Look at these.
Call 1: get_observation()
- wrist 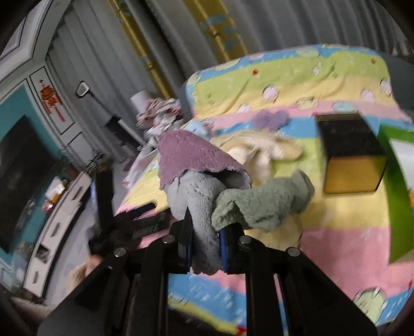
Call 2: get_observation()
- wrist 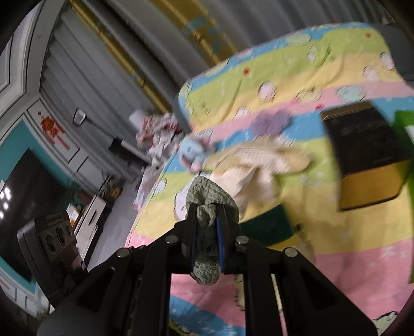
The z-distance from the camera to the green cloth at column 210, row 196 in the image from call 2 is 5 inches.
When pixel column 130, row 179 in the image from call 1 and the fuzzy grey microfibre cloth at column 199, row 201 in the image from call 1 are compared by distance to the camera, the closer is the fuzzy grey microfibre cloth at column 199, row 201 in the image from call 1.
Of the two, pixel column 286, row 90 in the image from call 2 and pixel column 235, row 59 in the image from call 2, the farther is pixel column 235, row 59 in the image from call 2.
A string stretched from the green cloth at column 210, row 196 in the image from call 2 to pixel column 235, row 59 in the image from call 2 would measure 25 inches.
